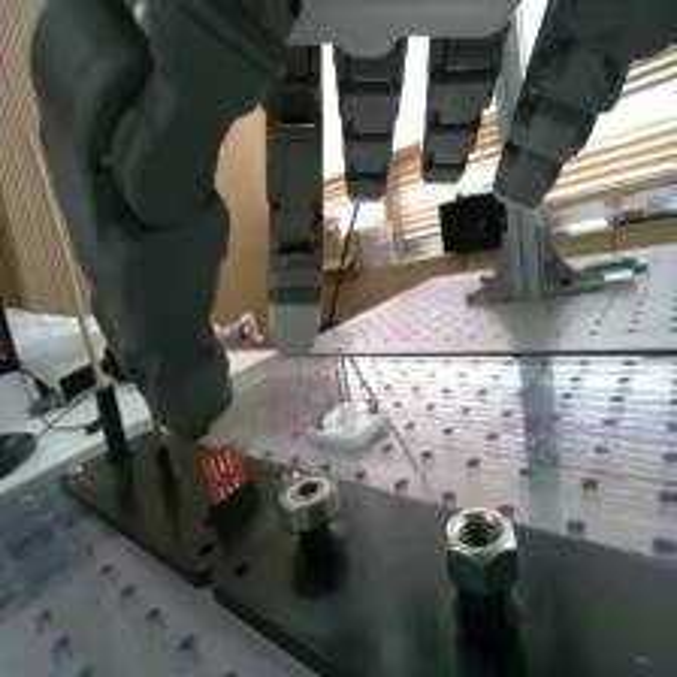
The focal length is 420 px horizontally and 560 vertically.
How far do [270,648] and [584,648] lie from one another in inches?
3.53

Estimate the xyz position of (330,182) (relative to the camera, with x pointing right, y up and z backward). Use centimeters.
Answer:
(-9.9, 96.4, -343.4)

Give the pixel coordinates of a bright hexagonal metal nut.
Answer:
(479,554)

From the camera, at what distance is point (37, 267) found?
2.019 metres

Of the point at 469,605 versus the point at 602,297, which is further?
the point at 602,297

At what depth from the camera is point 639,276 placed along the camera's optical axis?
0.435 metres

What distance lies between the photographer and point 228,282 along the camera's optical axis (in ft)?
9.739

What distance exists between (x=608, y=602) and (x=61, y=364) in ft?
3.510

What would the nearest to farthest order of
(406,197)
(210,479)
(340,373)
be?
1. (210,479)
2. (340,373)
3. (406,197)

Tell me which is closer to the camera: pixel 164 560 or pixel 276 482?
pixel 164 560

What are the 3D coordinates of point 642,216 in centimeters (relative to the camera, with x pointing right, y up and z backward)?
(137.8, 42.0, -188.9)

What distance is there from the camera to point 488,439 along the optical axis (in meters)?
0.212

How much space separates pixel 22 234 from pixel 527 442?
2.491 meters

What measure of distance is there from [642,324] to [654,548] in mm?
225

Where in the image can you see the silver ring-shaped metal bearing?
(309, 503)

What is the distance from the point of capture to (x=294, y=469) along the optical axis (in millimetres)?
218

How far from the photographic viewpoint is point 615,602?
111 millimetres

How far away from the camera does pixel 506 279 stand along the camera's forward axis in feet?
1.593

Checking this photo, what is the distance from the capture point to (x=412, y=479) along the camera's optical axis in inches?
7.75
